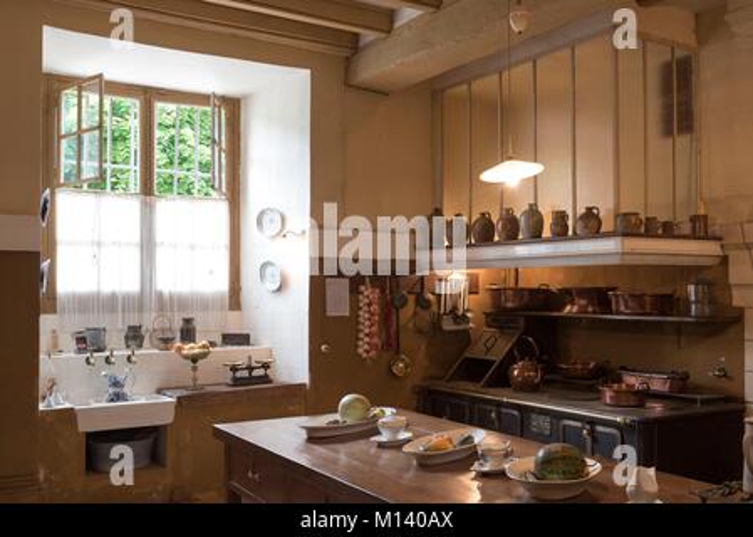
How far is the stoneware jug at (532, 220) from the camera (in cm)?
482.0
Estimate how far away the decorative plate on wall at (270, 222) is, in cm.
575.0
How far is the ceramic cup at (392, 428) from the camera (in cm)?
340.2
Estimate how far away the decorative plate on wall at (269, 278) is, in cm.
578.1
